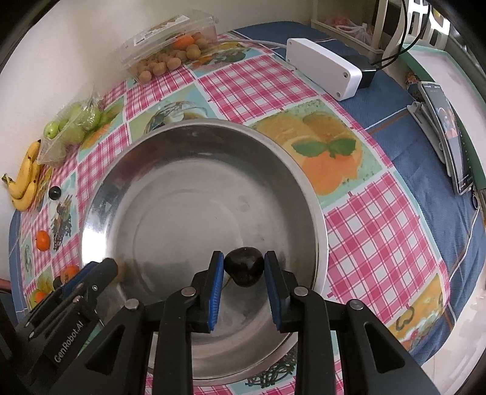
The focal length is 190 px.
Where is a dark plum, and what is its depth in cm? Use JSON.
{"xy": [244, 263], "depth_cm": 12.0}
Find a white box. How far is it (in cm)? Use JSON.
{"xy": [324, 72], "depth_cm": 17.3}
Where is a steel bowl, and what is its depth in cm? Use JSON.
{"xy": [314, 209], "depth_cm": 12.0}
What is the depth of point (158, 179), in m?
0.182
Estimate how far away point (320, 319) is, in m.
0.056
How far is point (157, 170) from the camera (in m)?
0.182
